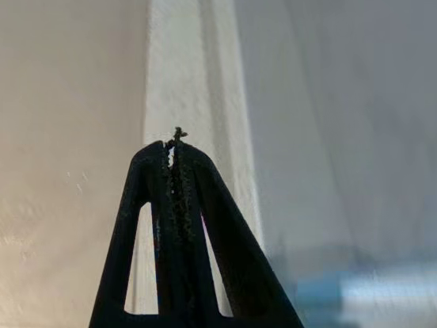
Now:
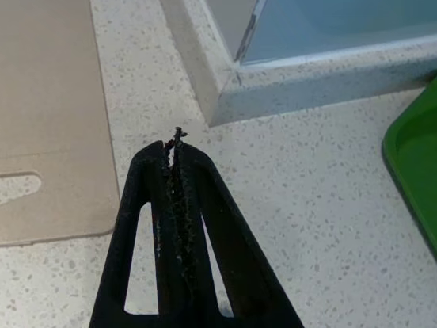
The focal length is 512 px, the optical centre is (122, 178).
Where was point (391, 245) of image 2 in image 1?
out of view
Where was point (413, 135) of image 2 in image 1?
out of view
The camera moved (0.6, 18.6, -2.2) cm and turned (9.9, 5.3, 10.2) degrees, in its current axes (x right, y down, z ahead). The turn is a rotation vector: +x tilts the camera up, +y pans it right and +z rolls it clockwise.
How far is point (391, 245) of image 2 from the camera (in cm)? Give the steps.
Same point in image 1: out of view, so can't triangulate
Depth by eye ≈ 33.4 cm
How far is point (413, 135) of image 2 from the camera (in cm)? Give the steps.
Same point in image 1: out of view, so can't triangulate
Depth by eye ≈ 37.3 cm
